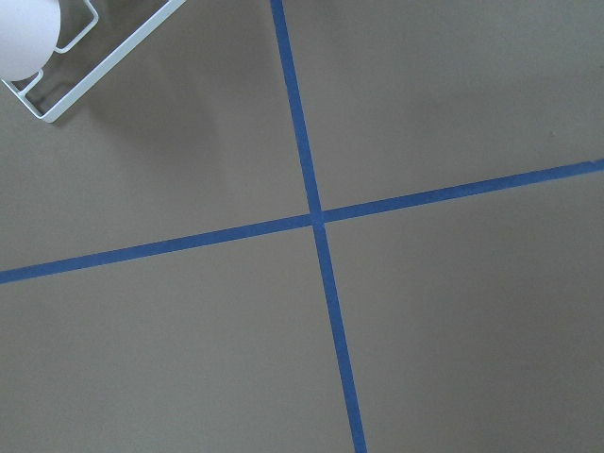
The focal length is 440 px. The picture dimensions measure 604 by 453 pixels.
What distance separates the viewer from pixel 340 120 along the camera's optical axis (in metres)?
0.36

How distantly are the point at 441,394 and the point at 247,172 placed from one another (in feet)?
0.80

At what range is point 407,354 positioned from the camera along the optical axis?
0.36 metres

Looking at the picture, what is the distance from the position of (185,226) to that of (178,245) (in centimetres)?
1.7

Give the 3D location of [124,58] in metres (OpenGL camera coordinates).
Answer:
(-0.149, 0.142, -0.365)

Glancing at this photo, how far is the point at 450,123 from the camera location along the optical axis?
36.3 cm

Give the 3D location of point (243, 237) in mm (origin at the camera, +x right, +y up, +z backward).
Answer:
(-48, -7, -363)

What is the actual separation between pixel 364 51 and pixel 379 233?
152mm

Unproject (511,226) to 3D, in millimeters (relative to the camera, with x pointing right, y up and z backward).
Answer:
(173, 2, -362)

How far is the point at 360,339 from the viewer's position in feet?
1.19

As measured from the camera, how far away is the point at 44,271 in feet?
1.19

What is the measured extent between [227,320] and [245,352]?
3.0 centimetres

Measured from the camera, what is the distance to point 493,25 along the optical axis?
1.196 feet

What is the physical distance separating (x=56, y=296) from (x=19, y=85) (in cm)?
17.7

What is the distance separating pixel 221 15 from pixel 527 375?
39.1cm

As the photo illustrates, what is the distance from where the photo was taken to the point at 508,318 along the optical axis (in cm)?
36.1

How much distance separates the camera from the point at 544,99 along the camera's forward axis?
36.3 centimetres

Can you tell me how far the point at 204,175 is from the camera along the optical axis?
0.36m
